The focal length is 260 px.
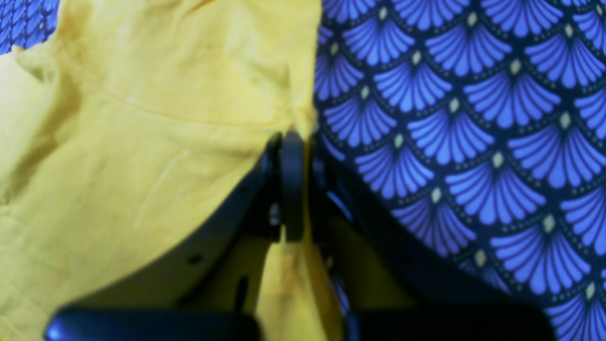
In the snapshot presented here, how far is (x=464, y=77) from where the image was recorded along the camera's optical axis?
0.110m

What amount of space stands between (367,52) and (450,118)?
0.049 meters

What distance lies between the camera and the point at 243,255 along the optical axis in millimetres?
71

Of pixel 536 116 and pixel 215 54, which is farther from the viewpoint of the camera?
pixel 215 54

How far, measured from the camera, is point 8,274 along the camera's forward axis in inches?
6.47

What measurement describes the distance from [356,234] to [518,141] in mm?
81

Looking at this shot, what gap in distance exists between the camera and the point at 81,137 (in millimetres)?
149

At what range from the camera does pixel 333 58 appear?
0.418 ft

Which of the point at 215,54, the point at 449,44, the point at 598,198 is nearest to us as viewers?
the point at 598,198

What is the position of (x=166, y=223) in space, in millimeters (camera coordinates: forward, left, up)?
(130, 69, -26)

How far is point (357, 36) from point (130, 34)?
131 mm

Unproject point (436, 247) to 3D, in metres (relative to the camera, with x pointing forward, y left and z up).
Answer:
(0.105, -0.054, -0.031)

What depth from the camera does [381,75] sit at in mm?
120

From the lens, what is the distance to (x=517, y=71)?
0.343 feet

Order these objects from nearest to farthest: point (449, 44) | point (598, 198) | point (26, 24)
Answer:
1. point (598, 198)
2. point (449, 44)
3. point (26, 24)

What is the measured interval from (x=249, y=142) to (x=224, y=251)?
6.9 centimetres

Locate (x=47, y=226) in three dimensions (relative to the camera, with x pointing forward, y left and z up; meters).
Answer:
(0.154, 0.155, -0.033)

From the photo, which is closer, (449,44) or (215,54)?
(449,44)

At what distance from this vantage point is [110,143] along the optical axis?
14.2 cm

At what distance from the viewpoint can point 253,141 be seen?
0.122m

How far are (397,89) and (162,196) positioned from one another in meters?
0.126

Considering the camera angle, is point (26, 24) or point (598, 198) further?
point (26, 24)

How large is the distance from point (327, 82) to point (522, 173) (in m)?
0.089
